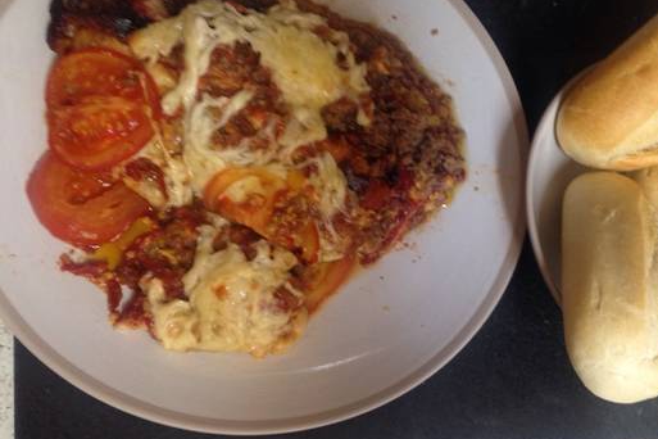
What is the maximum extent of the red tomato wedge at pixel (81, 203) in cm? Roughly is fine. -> Around 5 centimeters, longest side.
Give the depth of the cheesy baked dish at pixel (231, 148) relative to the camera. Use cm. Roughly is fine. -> The cheesy baked dish at pixel (231, 148) sits about 51 centimeters away.
